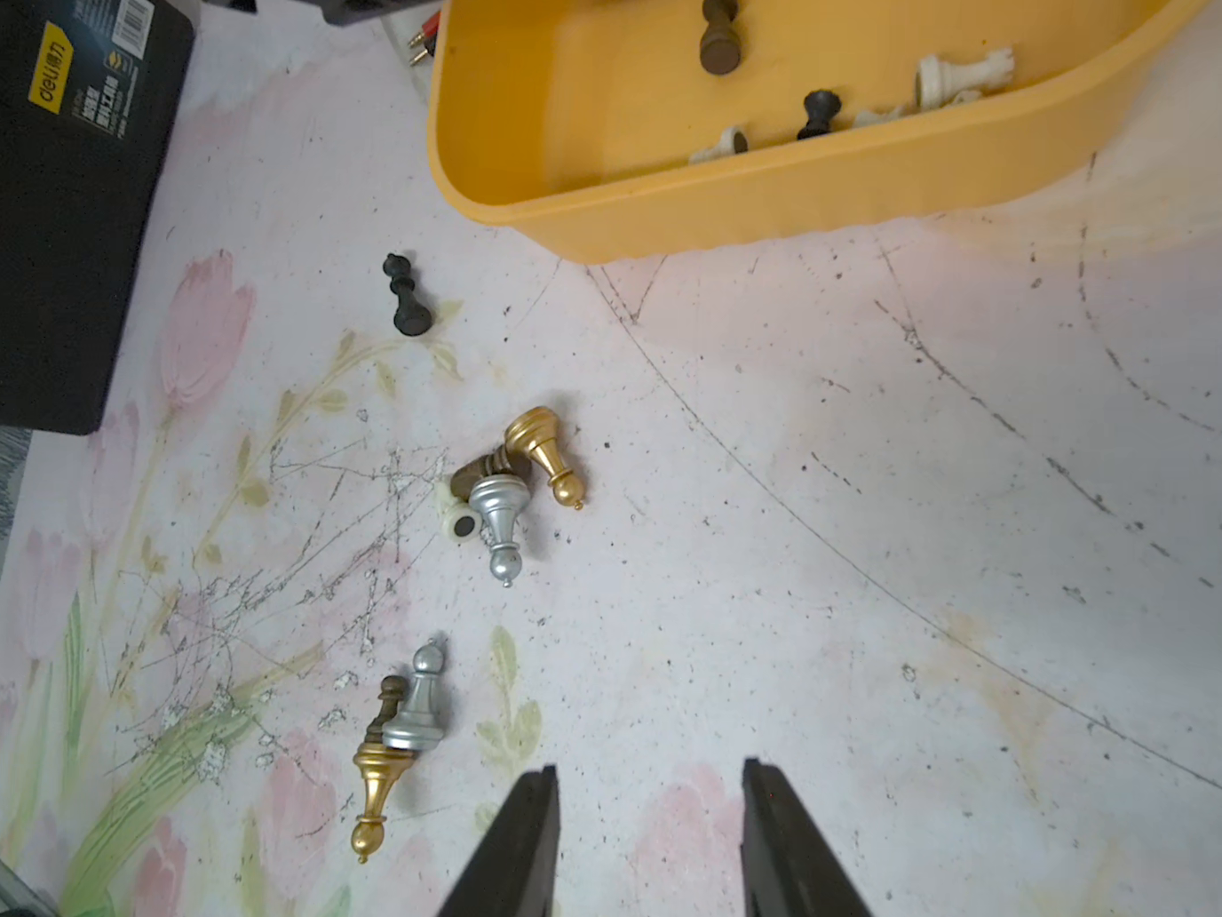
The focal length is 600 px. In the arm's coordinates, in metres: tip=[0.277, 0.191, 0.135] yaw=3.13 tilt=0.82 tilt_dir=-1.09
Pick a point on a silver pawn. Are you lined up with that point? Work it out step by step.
Silver pawn: pixel (415, 733)
Going straight down, the gripper lands at: (804, 705)
Error right in the image ≈ -0.158 m
Error up in the image ≈ -0.019 m
Image right, in the arm's axes = (cos(yaw), sin(yaw)) = (cos(3.13), sin(3.13)) = (-1.000, 0.012)
Image up, in the arm's axes = (-sin(yaw), cos(yaw)) = (-0.012, -1.000)
Move = error right · image right + error up · image up = -0.158 · (-1.000, 0.012) + (-0.019) · (-0.012, -1.000) = (0.158, 0.017) m
Target = tip + move = (0.277, 0.191) + (0.158, 0.017) = (0.435, 0.208) m
Distance to move = √(0.158² + 0.017²) = 0.159 m
Lined up (within 0.02 m)? 0.159 ≥ 0.02, so no
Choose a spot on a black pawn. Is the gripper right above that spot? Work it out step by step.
Black pawn: pixel (415, 319)
Going straight down, the gripper lands at: (804, 705)
Error right in the image ≈ -0.181 m
Error up in the image ≈ 0.161 m
Image right, in the arm's axes = (cos(yaw), sin(yaw)) = (cos(3.13), sin(3.13)) = (-1.000, 0.012)
Image up, in the arm's axes = (-sin(yaw), cos(yaw)) = (-0.012, -1.000)
Move = error right · image right + error up · image up = -0.181 · (-1.000, 0.012) + 0.161 · (-0.012, -1.000) = (0.179, -0.163) m
Target = tip + move = (0.277, 0.191) + (0.179, -0.163) = (0.456, 0.028) m
Distance to move = √(0.179² + (-0.163)²) = 0.242 m
Lined up (within 0.02 m)? 0.242 ≥ 0.02, so no
